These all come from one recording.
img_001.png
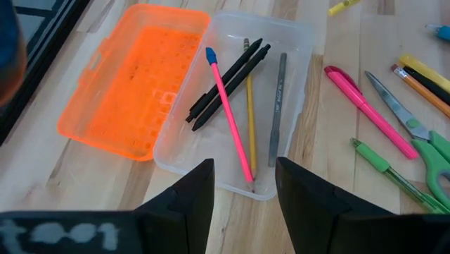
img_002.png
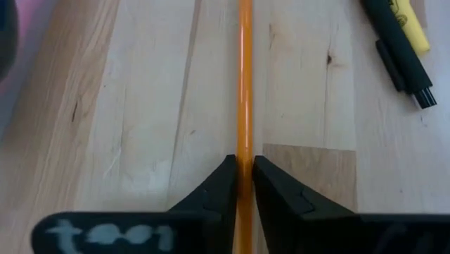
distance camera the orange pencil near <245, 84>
around 9.0 cm
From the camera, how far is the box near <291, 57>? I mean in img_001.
around 30.0 cm
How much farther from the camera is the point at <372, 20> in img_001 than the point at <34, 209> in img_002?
22.7 cm
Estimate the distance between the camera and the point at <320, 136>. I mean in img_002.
around 8.7 cm
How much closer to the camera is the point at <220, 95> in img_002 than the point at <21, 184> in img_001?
19.3 cm
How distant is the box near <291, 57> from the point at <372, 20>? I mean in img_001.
around 13.0 cm
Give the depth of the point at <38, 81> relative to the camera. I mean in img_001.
around 33.9 cm
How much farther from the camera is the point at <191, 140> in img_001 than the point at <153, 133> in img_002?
18.6 cm
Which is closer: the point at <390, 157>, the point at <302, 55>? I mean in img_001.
the point at <390, 157>
